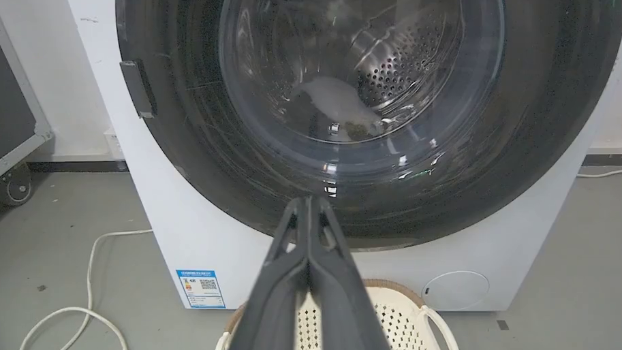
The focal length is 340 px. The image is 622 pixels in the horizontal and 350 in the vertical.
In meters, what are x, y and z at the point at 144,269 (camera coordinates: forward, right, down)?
(0.758, -0.386, 0.220)

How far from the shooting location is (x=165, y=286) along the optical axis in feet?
2.335

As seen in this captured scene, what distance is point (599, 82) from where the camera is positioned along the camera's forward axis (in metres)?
0.310

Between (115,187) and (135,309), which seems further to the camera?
(115,187)

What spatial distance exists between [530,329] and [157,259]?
802 mm

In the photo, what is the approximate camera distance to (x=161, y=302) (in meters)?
0.677

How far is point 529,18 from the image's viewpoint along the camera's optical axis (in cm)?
30.5

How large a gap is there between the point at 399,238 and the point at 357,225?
0.060 metres

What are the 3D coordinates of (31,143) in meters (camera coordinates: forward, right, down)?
(0.990, -0.848, -0.097)

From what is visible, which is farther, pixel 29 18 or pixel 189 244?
pixel 29 18

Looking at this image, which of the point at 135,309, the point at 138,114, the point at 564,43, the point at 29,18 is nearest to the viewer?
the point at 564,43

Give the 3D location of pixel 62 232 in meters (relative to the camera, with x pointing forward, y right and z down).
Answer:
(0.888, -0.679, 0.158)

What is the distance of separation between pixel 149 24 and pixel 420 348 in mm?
542

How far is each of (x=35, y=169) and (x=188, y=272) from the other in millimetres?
977

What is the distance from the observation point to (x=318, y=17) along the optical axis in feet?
1.234

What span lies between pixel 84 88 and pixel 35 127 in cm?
20.6

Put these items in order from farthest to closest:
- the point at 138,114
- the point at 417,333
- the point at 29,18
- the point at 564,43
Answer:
1. the point at 29,18
2. the point at 417,333
3. the point at 138,114
4. the point at 564,43

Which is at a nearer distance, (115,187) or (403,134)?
(403,134)

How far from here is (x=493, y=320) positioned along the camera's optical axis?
612 millimetres

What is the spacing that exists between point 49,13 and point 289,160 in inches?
34.86

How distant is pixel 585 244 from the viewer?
755mm

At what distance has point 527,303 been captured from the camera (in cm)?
63.7

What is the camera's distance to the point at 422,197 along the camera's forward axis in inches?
16.00
